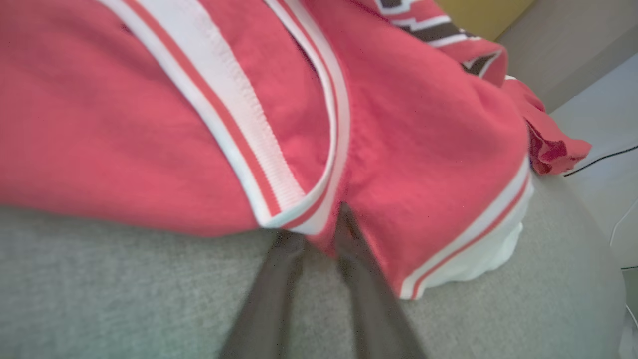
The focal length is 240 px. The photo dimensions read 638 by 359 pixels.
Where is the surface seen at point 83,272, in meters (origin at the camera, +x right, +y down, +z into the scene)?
(-0.064, 0.023, 0.063)

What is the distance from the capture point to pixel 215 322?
0.075 meters

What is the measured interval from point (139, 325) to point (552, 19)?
2.751ft

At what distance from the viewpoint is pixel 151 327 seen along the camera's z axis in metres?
0.066

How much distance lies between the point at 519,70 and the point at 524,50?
4.5cm

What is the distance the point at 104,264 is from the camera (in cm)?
6.6

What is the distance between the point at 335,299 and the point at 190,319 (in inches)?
2.01

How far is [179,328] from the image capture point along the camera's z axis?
69 mm

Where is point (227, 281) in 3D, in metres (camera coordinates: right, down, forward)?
(-0.031, 0.031, 0.082)

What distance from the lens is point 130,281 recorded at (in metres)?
0.068

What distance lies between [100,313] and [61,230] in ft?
0.083

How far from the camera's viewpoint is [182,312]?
0.072m

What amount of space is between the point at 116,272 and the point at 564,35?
84.2cm

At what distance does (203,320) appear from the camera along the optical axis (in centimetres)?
7.3

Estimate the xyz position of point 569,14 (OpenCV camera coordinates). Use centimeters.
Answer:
(54.8, -38.4, 48.7)

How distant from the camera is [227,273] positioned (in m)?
0.083

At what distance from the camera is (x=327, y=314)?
0.303 feet
